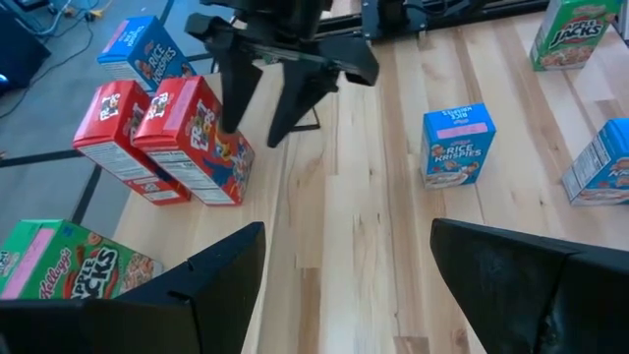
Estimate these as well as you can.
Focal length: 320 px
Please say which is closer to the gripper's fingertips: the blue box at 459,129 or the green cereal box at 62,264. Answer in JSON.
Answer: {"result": "green cereal box"}
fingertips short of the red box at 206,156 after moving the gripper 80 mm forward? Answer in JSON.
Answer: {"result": true}
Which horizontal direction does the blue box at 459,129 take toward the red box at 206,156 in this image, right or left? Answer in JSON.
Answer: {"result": "left"}
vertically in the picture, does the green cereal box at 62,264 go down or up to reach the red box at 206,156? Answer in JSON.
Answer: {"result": "up"}
